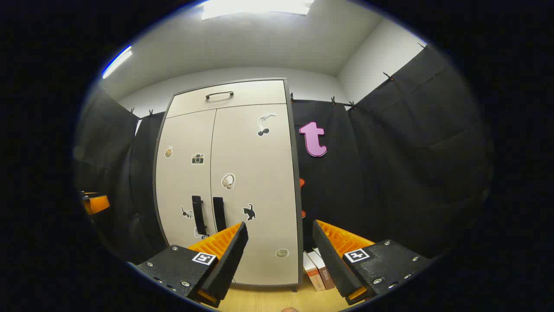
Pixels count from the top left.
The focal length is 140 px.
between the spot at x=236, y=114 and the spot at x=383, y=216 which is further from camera spot at x=383, y=216
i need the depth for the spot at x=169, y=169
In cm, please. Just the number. 39.8
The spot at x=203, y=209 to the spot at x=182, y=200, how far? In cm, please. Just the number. 9.1
